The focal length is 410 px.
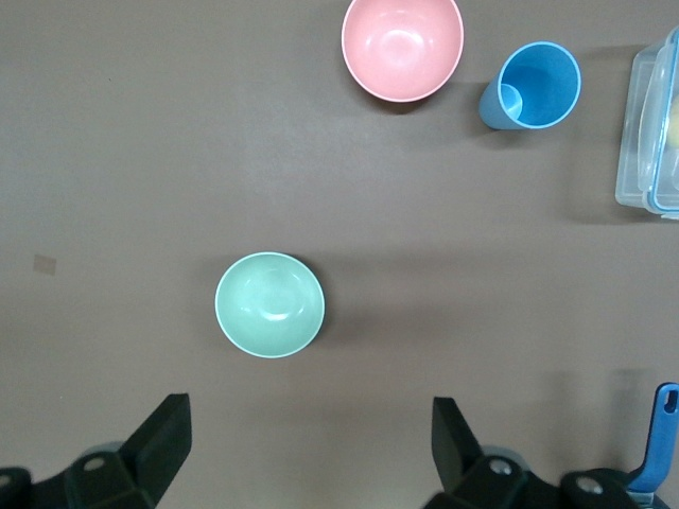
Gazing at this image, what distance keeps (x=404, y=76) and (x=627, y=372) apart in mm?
506

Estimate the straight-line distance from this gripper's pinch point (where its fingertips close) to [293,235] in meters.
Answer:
0.40

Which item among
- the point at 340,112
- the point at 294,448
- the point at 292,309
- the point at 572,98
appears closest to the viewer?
the point at 572,98

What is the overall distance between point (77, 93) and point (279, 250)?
1.060 feet

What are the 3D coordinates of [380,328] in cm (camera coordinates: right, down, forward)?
(5.2, 9.9, 56.4)

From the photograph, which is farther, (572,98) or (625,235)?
(625,235)

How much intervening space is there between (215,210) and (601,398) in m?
0.59

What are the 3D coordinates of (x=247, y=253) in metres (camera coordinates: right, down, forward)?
(-0.127, -0.003, 0.551)

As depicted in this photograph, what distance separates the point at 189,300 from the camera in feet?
1.84

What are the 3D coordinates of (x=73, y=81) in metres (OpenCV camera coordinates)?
(-0.340, -0.222, 0.514)

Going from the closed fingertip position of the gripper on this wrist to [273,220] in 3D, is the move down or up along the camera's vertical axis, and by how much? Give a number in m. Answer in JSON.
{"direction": "up", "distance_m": 0.107}

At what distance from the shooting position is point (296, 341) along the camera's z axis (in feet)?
1.73

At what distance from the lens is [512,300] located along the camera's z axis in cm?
55.4

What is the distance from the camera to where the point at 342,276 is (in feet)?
1.82

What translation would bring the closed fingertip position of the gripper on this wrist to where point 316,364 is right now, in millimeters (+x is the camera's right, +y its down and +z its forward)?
(-25, 92, 411)

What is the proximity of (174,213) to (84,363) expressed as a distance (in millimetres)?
256

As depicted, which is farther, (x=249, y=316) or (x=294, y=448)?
(x=294, y=448)

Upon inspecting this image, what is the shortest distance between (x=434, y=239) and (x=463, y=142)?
0.13 metres

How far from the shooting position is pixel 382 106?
515 millimetres

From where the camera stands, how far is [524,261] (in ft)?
1.79

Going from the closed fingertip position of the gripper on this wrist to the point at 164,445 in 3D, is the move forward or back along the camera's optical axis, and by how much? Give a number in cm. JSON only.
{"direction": "back", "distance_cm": 3.6}

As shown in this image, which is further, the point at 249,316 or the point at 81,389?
the point at 81,389

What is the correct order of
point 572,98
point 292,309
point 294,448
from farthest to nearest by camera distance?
point 294,448 > point 292,309 > point 572,98

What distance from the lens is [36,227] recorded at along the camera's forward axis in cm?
54.6

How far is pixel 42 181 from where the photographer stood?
53.6 cm

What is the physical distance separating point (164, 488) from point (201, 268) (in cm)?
45.0

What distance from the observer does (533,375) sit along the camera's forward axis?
1.876 feet
